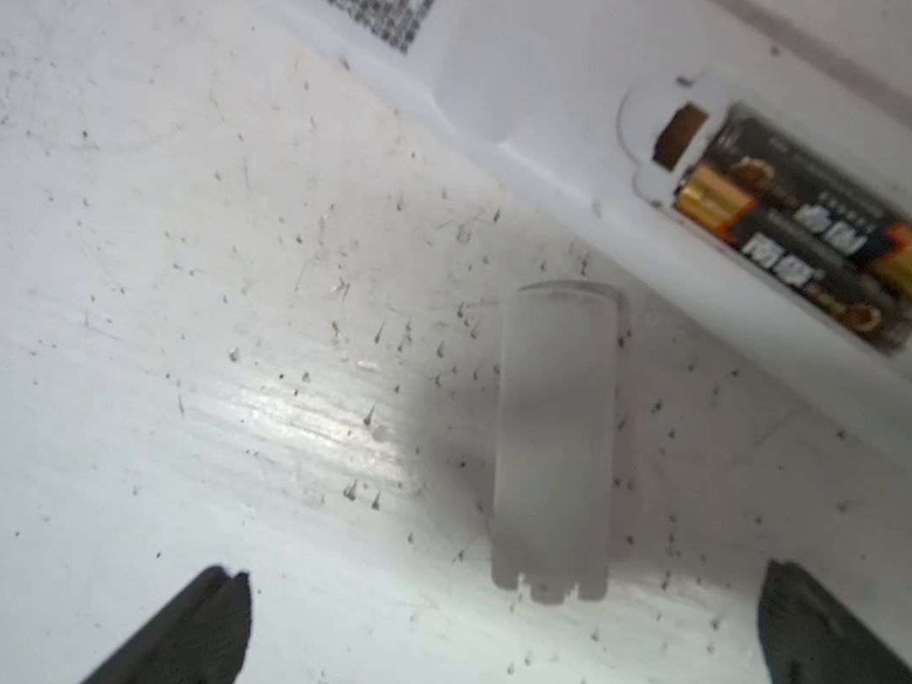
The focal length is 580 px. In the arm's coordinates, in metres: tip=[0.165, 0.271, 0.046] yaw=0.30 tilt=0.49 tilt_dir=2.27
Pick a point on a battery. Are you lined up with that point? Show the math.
Battery: pixel (773, 169)
Spot straight below the gripper: (531, 497)
Gap right in the image ≈ 0.047 m
Gap up in the image ≈ 0.066 m
Image right, in the arm's axes = (cos(yaw), sin(yaw)) = (cos(0.30), sin(0.30)) = (0.955, 0.296)
Image up, in the arm's axes = (-sin(yaw), cos(yaw)) = (-0.296, 0.955)
Move = gap right * image right + gap up * image up = 0.047 * (0.955, 0.296) + 0.066 * (-0.296, 0.955) = (0.025, 0.077) m
New position = tip + move = (0.165, 0.271) + (0.025, 0.077) = (0.190, 0.348) m
Distance to move = sqrt(0.025^2 + 0.077^2) = 0.081 m
Lined up (within 0.02 m)? 0.081 >= 0.02, so no
